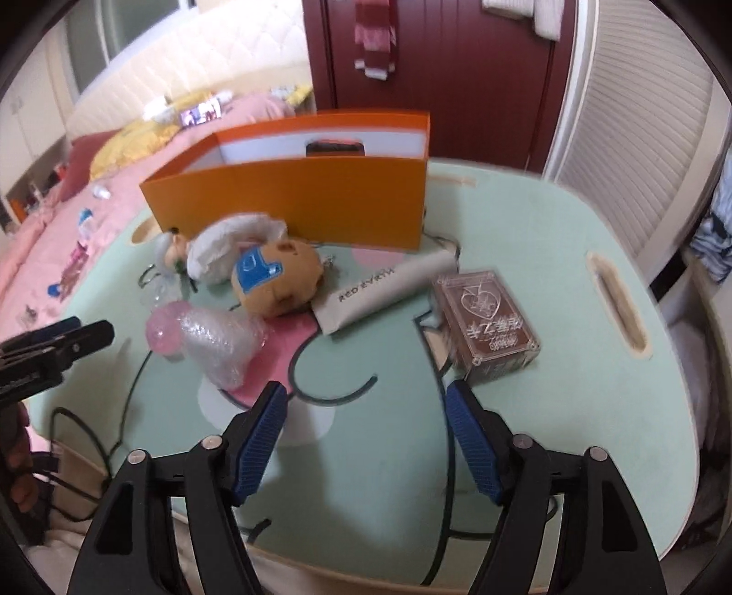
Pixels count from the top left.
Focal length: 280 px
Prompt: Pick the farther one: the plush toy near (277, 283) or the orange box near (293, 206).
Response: The orange box

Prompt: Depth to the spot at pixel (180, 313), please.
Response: About 14.7 cm

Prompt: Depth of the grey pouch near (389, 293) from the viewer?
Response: About 14.8 cm

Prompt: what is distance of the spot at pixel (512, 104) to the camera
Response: About 60.7 cm

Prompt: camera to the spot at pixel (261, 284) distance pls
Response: About 13.4 cm

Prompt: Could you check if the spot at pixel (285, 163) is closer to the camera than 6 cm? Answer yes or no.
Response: No

